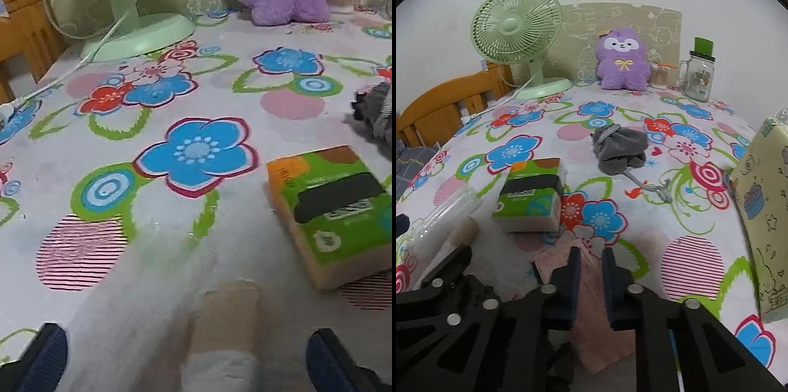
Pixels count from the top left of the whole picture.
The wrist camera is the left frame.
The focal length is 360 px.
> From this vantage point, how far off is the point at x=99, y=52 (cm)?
Roughly 44.9 cm
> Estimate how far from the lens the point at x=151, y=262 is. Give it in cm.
Roughly 17.8 cm
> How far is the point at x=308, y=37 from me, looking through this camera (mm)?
Roughly 403 mm
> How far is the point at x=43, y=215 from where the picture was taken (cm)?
Roughly 22.3 cm
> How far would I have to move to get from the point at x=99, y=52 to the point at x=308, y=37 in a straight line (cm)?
Roughly 27.6 cm
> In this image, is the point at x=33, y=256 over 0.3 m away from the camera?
No
